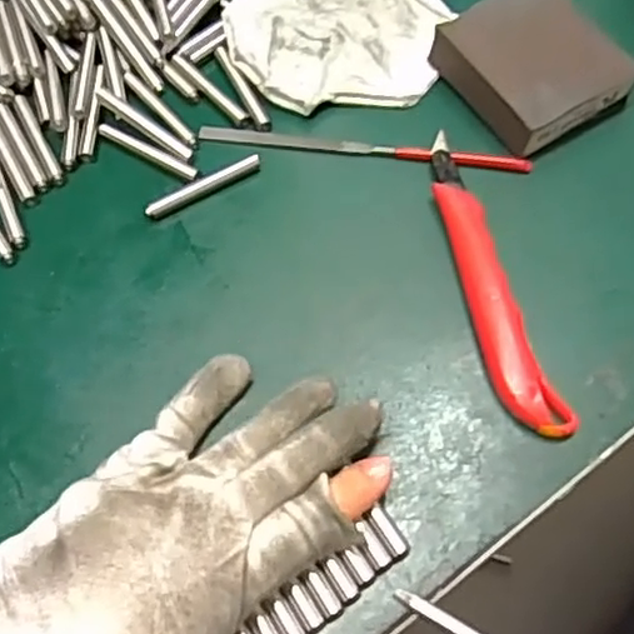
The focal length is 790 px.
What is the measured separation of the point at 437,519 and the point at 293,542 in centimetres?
6.1

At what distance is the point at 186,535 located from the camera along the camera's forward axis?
0.269 m

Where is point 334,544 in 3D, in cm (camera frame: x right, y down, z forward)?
(0.6, 8.0, 27.8)

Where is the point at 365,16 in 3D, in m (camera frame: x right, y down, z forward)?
(0.026, -0.159, 0.413)

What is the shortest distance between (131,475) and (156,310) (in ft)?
0.280

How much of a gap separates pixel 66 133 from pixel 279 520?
224 millimetres

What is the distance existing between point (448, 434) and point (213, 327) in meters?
0.110

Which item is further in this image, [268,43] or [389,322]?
[268,43]

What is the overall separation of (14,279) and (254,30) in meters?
0.171

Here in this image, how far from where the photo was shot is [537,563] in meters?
1.008

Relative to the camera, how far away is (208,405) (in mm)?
313

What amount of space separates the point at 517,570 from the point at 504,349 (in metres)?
0.771

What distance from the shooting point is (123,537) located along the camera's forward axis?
26.7cm

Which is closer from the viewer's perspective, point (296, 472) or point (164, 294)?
point (296, 472)

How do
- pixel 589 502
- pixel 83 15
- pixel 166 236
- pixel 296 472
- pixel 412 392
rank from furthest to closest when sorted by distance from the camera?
pixel 589 502, pixel 83 15, pixel 166 236, pixel 412 392, pixel 296 472

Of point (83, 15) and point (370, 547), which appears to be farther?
point (83, 15)

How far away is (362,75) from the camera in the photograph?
39.5cm

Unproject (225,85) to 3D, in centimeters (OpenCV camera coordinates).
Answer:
(-4.7, -11.9, 40.4)

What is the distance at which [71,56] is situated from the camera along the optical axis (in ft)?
1.338

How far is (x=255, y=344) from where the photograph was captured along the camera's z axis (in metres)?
0.339

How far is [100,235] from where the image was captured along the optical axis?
0.365m

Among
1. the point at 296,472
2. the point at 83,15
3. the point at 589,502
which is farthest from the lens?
the point at 589,502

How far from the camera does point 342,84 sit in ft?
1.288
